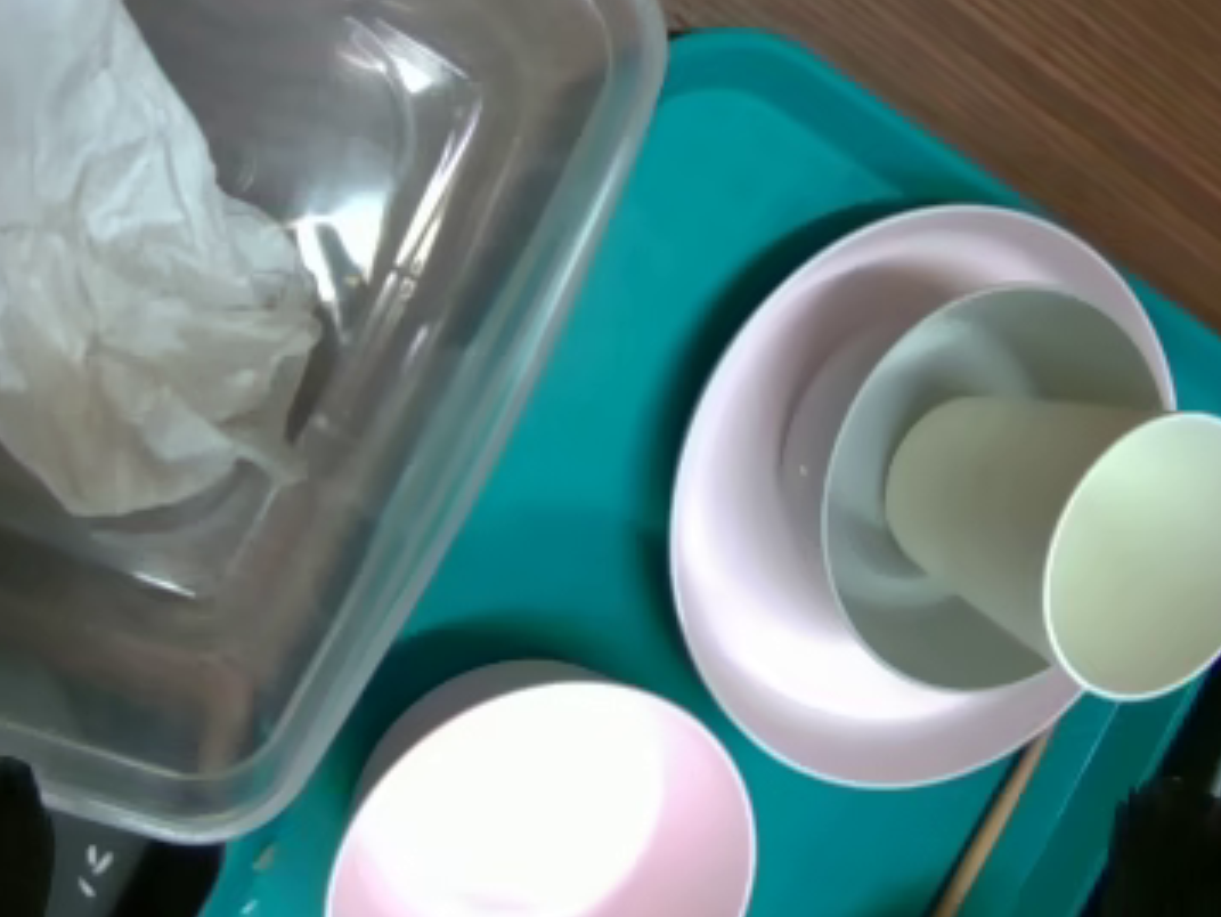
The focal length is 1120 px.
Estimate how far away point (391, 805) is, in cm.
31.3
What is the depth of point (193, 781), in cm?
21.1
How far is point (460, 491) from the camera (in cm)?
21.3
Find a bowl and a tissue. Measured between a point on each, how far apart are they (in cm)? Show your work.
Bowl: pixel (548, 850), depth ≈ 33.7 cm
Tissue: pixel (15, 220), depth ≈ 23.9 cm
Gap in the image plane ≈ 20.6 cm
Depth gap = 33.7 − 23.9 = 9.8 cm
Total distance = √(gap in the image plane² + depth gap²) = √(20.6² + 9.8²) = 22.8 cm
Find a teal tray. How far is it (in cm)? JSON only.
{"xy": [781, 155], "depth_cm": 33.3}
